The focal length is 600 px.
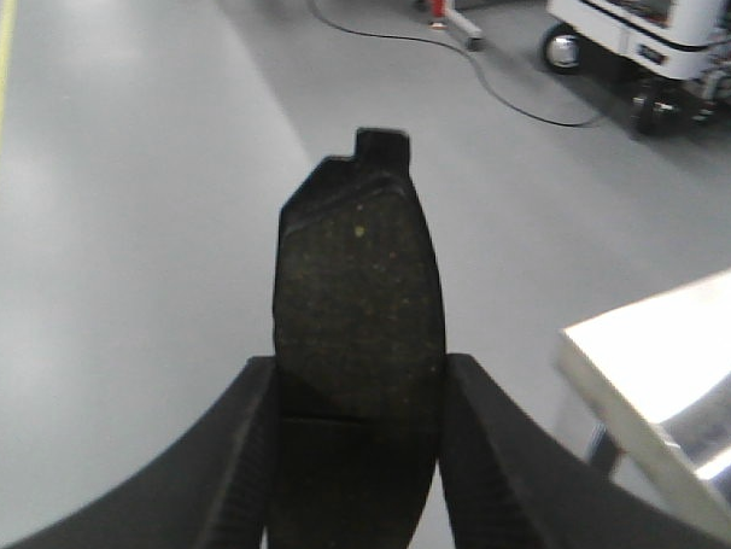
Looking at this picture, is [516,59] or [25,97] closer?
[25,97]

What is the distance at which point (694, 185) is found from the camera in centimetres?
185.5

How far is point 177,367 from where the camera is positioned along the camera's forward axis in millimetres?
1340

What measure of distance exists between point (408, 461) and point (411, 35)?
2.838m

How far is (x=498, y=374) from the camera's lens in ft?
4.381

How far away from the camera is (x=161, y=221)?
1.718 m

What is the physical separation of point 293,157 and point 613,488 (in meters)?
1.959

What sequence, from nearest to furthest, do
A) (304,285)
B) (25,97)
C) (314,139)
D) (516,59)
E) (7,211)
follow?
1. (304,285)
2. (7,211)
3. (314,139)
4. (25,97)
5. (516,59)

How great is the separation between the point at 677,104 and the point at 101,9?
2.658 metres

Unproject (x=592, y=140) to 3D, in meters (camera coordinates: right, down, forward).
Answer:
(0.779, -0.460, 2.045)

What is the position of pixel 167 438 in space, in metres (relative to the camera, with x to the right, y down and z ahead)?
(-0.396, 0.328, 1.210)

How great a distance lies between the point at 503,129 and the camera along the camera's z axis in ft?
6.913

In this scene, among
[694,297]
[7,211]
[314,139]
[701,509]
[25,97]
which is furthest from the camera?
[25,97]

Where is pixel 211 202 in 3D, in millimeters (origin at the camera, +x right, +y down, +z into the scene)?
(-462, -218, 1786)

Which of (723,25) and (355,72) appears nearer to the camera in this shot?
(723,25)

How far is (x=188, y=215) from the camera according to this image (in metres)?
1.741

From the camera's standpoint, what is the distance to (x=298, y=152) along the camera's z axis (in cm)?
199.7

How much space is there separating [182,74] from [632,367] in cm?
241.2

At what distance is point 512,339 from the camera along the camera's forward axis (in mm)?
1410

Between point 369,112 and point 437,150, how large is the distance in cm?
34.4

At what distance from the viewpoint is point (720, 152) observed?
6.485 ft

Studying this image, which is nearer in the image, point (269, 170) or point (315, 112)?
point (269, 170)

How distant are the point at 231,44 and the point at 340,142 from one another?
987 mm
